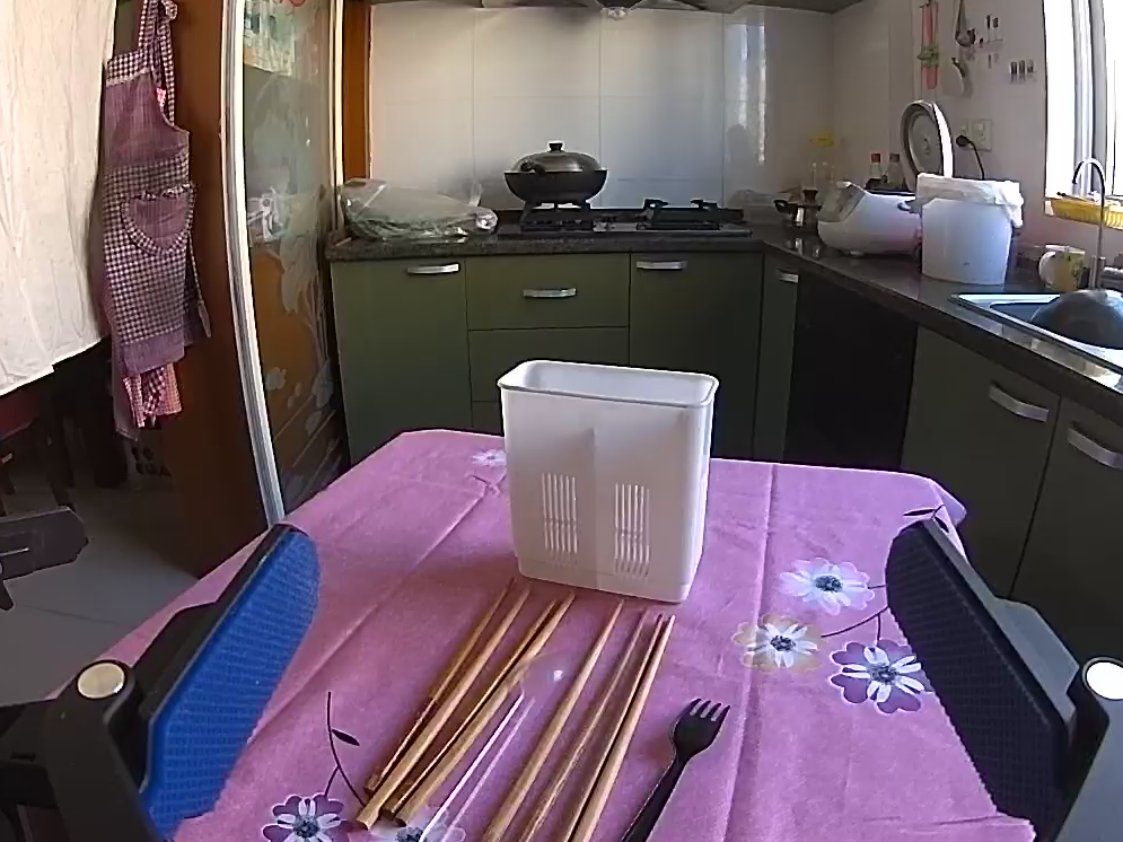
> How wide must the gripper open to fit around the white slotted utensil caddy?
Approx. 5.5 inches.
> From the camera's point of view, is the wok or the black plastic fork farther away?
The wok.
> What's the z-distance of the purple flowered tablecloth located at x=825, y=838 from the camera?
Approx. 10.6 inches.
